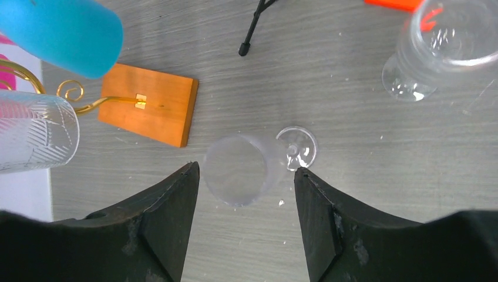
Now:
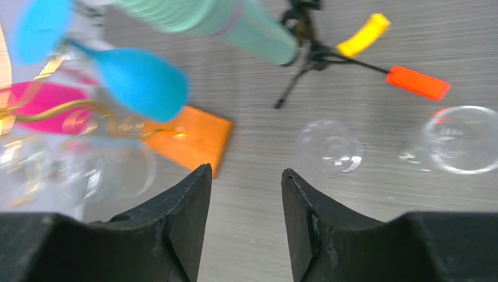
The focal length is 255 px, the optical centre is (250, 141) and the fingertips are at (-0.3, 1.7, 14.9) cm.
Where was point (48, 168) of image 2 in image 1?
out of view
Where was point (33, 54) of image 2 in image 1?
out of view
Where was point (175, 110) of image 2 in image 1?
[108, 64]
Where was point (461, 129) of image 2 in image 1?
[452, 27]
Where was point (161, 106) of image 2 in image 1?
[85, 58]
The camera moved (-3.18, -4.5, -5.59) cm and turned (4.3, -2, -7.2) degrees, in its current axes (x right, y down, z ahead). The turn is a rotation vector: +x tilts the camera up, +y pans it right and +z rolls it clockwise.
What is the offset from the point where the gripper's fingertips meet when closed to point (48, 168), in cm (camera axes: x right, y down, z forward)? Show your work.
In image 1: out of view, so can't triangulate
Depth by eye ≈ 19.9 cm
Right of the camera ≈ -16.0 cm
Down from the camera ≈ 2.1 cm
Offset = (right, down, depth) − fingertips = (-16.0, 2.1, 19.9) − (-0.3, 1.7, 14.9) = (-15.7, 0.4, 5.0) cm
Is that point where the fingertips would close? no
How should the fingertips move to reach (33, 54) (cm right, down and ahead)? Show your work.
In image 1: out of view, so can't triangulate
Depth by eye ≈ 21.3 cm
Right of the camera ≈ -18.4 cm
Down from the camera ≈ -7.4 cm
Offset = (right, down, depth) − fingertips = (-18.4, -7.4, 21.3) − (-0.3, 1.7, 14.9) = (-18.1, -9.1, 6.4) cm
Is that point where the fingertips would close? no
